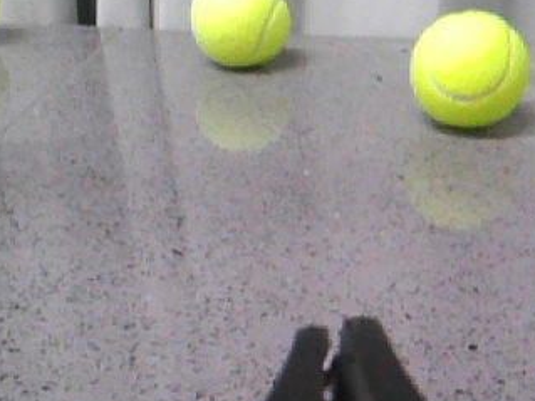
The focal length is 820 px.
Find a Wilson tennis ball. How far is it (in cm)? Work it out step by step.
Pixel: (470, 59)
Edge pixels: (411, 68), (529, 68)
Size in the image = 529 − 411 = 118 px
Real size ≈ 6.5 cm
Depth = focal length × real size / size in the image = 820 × 6.5 / 118 = 45.2 cm
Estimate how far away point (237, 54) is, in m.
0.557
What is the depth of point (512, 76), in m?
0.453
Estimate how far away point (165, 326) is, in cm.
28.8
